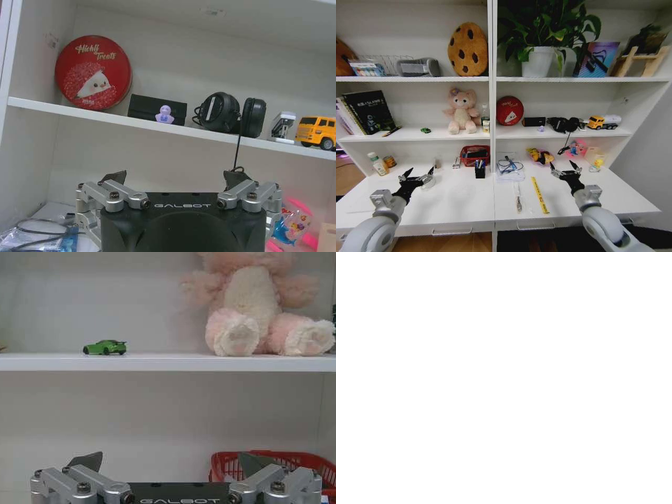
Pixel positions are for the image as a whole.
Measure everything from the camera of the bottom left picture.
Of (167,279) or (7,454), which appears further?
(7,454)

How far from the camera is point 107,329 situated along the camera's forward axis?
2.092 feet

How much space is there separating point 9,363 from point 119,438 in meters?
0.332

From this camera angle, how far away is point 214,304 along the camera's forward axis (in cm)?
53.6

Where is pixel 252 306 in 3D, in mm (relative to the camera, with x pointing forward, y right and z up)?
(503, 143, 120)

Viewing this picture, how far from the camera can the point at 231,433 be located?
672mm

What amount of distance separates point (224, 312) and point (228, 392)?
0.767 feet

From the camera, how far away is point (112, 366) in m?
0.405

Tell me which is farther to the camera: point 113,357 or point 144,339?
point 144,339

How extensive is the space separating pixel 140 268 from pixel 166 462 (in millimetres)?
439

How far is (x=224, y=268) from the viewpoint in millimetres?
538

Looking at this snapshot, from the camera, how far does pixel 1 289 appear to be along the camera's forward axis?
0.622 metres

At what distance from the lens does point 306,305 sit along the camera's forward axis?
1.772ft

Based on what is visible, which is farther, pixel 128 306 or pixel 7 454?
pixel 7 454

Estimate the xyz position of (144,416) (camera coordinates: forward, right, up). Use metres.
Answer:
(0.664, -0.055, -0.090)

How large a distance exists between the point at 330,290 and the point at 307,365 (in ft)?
1.036

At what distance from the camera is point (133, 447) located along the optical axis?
67.3 cm
